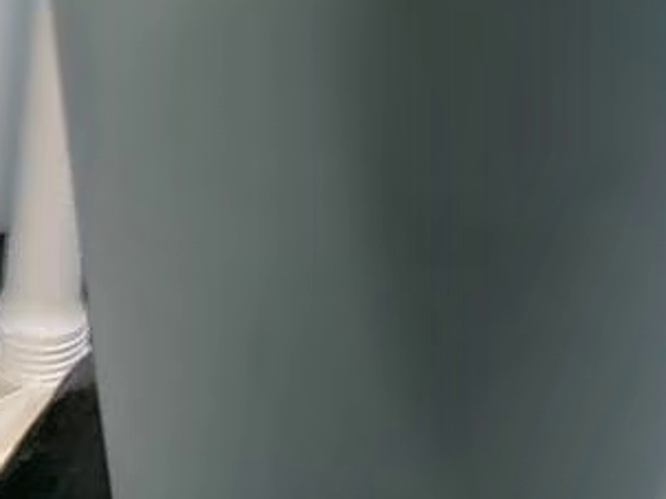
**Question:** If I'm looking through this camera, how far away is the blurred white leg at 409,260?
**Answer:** ~53 millimeters

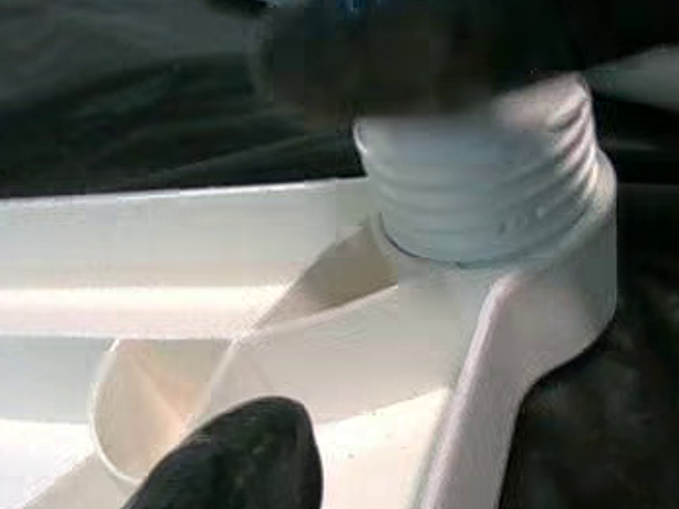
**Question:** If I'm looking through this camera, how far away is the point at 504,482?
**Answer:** ~165 millimeters

